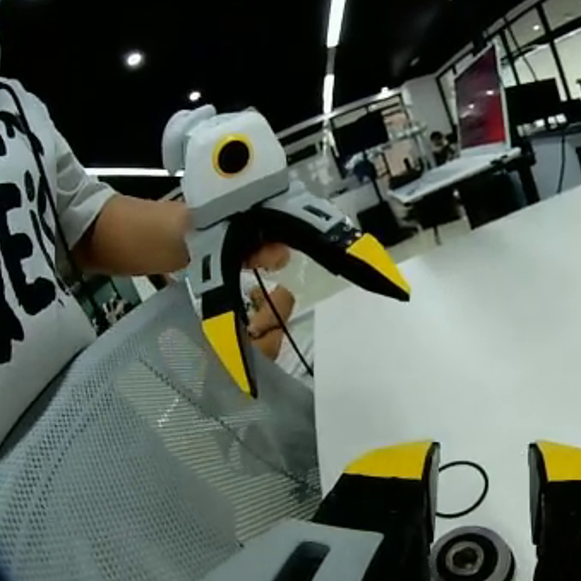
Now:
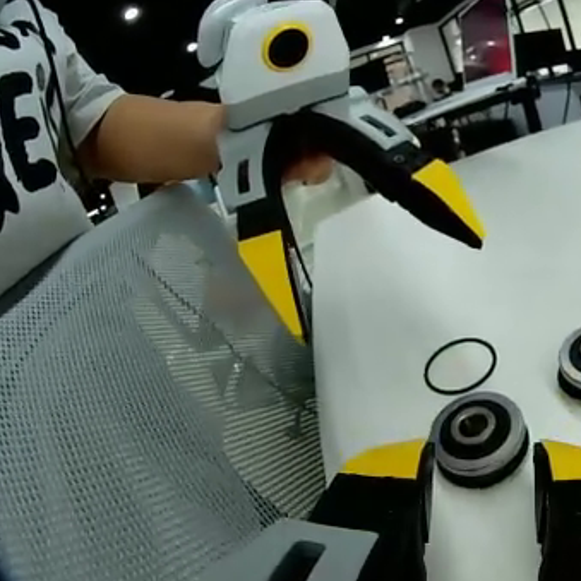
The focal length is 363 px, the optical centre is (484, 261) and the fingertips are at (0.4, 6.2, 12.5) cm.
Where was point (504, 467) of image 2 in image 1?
out of view
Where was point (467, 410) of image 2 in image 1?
[459, 543]
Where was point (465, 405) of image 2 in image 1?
[458, 538]
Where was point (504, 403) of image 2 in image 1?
[493, 539]
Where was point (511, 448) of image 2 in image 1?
[499, 574]
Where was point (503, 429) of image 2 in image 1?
[490, 561]
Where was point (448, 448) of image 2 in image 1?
[444, 575]
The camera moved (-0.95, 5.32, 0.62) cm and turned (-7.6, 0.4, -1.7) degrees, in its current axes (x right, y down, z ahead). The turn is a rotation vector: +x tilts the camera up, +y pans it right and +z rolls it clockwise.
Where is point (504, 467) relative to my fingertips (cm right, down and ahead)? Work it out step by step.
Same point in image 1: out of view, so can't triangulate
Estimated depth ≈ 12.8 cm
Right of the camera ≈ 0.8 cm
Down from the camera ≈ 8.2 cm
Offset = (right, down, depth) - fingertips = (0.8, 8.2, 12.8) - (0.4, 6.2, 12.5) = (0.4, 2.0, 0.3) cm
Is that point where the fingertips would close? no
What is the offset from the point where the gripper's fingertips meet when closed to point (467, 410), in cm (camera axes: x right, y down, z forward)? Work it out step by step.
Same point in image 1: (459, 543)
Lens distortion: too large to triangulate
Estimated depth ≈ 15.0 cm
Right of the camera ≈ -0.8 cm
Down from the camera ≈ 6.5 cm
Offset = (right, down, depth) - fingertips = (-0.8, 6.5, 15.0) - (0.4, 6.2, 12.5) = (-1.2, 0.3, 2.5) cm
Is that point where the fingertips would close? no
